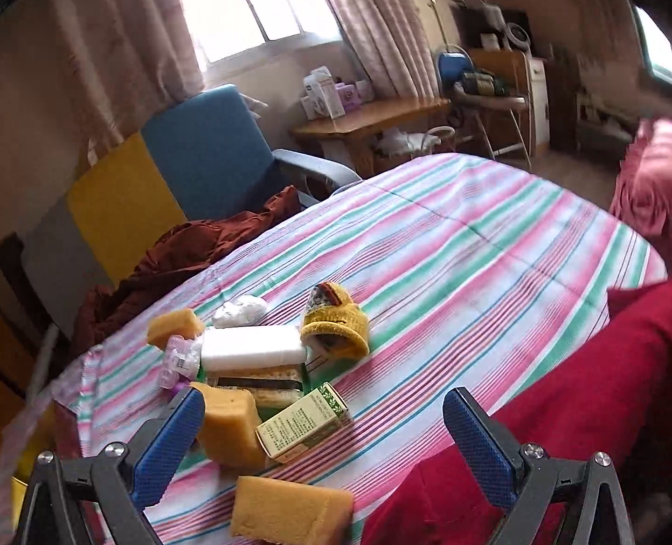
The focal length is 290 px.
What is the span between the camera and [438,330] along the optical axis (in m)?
0.264

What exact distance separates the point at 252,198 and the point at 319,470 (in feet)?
3.095

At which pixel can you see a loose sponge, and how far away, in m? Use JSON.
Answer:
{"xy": [292, 512], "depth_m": 0.126}

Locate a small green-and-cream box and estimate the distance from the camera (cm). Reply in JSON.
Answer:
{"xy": [306, 421], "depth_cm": 19.8}

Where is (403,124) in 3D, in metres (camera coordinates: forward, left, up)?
(1.001, -0.265, 0.586)

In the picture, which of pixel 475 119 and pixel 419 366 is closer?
pixel 419 366

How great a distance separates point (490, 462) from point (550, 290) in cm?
26.6

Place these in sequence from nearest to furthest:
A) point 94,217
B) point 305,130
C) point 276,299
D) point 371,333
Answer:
point 371,333, point 276,299, point 94,217, point 305,130

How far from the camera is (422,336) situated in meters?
0.265

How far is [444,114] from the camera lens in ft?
3.240

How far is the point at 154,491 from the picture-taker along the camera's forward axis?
0.172 ft

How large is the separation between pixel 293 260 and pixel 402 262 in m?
0.164

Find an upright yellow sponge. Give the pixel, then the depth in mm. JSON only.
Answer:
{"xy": [229, 426], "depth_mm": 183}

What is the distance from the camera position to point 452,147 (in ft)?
3.509

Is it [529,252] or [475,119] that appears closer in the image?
[529,252]

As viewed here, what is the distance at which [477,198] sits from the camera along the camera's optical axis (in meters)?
0.416

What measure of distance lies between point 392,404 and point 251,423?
118 mm

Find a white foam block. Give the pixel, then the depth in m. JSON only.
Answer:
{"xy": [252, 349], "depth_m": 0.245}

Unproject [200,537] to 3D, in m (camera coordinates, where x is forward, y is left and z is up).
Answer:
(0.150, 0.120, -0.232)

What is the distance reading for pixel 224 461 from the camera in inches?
7.67

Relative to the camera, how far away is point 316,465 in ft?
0.639
